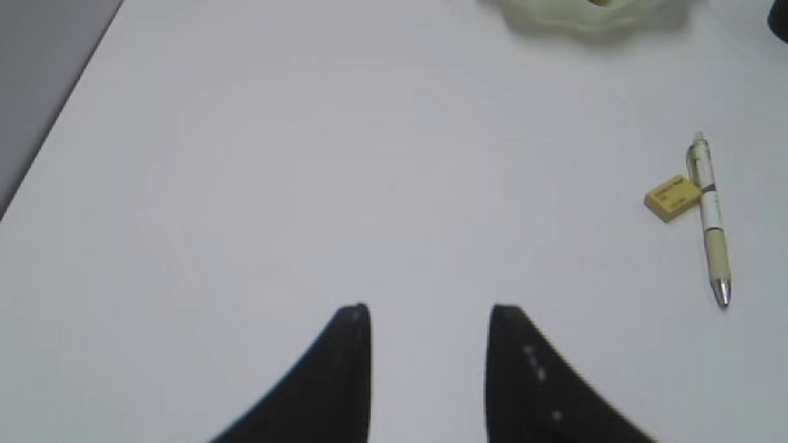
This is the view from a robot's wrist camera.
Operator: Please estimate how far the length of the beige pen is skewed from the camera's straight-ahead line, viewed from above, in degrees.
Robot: 14
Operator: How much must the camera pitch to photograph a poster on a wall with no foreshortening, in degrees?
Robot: 52
